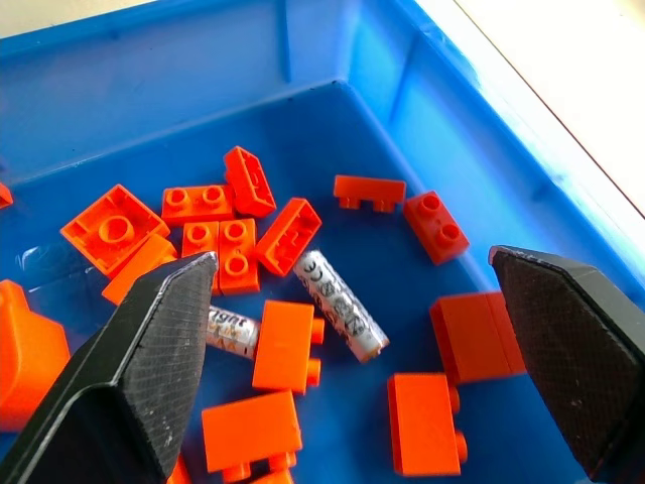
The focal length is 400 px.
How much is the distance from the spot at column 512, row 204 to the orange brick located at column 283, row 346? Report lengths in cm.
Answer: ~9.1 centimeters
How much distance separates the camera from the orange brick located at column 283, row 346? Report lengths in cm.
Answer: ~13.9 centimeters
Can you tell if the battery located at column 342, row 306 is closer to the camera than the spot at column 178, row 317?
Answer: No
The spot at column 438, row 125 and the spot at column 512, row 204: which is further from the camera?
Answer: The spot at column 438, row 125
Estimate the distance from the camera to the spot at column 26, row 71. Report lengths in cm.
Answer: ~14.9 centimeters
